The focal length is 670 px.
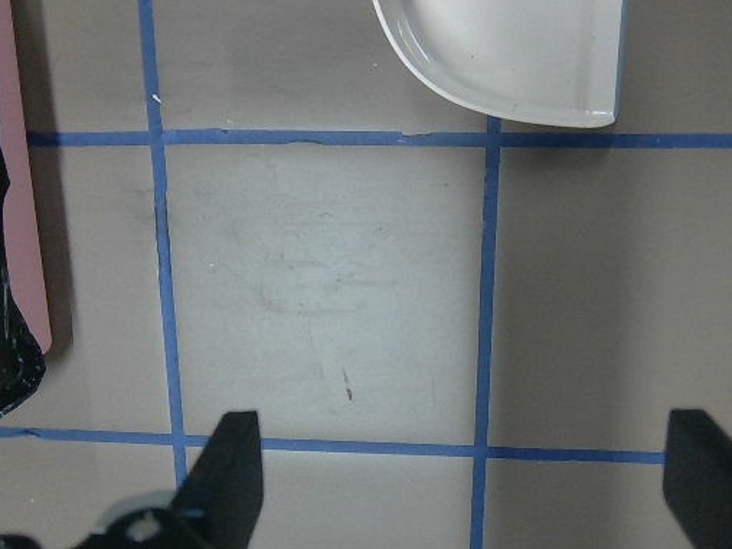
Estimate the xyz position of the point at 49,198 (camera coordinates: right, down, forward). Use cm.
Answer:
(-23.5, -5.7, 51.1)

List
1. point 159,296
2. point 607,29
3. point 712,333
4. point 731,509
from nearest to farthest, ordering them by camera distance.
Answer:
1. point 731,509
2. point 607,29
3. point 712,333
4. point 159,296

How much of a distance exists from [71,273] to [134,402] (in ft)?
0.360

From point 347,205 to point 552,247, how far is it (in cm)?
15.0

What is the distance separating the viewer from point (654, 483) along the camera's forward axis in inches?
19.01

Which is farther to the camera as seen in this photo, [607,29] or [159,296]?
[159,296]

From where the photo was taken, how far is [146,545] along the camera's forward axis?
9.7cm

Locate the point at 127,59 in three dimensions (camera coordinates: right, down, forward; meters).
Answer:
(-0.170, -0.153, 0.486)

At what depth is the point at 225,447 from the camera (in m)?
0.128

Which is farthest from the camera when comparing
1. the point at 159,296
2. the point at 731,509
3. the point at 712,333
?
the point at 159,296

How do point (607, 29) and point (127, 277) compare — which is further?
point (127, 277)

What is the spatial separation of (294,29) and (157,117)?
4.61 inches

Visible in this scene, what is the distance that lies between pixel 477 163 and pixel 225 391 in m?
0.255

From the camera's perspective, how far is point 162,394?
522 millimetres

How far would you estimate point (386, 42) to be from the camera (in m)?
0.465

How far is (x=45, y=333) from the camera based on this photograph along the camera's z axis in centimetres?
50.6

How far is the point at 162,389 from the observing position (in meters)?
0.522

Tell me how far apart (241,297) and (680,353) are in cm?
32.3

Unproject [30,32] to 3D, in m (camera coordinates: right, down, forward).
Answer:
(-0.240, -0.174, 0.492)

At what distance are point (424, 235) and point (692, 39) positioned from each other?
222mm

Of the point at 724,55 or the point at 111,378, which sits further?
the point at 111,378

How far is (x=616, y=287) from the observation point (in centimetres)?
46.8

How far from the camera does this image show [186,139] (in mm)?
489
